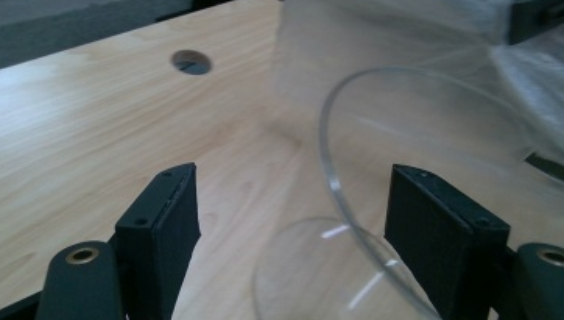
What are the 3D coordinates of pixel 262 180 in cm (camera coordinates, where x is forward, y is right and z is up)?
(32.1, -1.9, -1.9)

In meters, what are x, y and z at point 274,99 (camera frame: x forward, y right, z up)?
(0.405, -0.009, 0.072)

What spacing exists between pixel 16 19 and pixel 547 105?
1.741m

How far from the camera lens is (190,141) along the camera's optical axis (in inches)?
12.79

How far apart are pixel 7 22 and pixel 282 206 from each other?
5.188 feet

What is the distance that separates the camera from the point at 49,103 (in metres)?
0.302

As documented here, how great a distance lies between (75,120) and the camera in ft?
0.979

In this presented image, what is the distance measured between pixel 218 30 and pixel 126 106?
0.197 m

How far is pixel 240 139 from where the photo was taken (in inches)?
13.62

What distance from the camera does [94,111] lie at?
31.2cm

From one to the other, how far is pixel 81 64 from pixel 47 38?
1.256 meters

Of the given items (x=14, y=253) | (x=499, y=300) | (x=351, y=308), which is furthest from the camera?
(x=351, y=308)

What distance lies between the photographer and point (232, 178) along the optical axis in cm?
31.1

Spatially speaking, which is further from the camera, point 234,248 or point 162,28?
point 162,28

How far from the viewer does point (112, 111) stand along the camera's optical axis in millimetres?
319

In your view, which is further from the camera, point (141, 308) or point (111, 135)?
point (111, 135)

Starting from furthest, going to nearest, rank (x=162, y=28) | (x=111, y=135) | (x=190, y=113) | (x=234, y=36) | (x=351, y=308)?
1. (x=234, y=36)
2. (x=162, y=28)
3. (x=190, y=113)
4. (x=111, y=135)
5. (x=351, y=308)

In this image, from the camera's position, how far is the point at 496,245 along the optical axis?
6.7cm

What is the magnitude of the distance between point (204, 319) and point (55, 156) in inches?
7.13

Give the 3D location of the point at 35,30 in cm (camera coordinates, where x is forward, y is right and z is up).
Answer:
(130.6, -99.2, 52.0)

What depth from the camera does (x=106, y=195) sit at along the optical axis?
0.860 ft

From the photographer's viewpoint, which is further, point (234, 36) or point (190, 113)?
point (234, 36)

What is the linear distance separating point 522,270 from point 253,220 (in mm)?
240
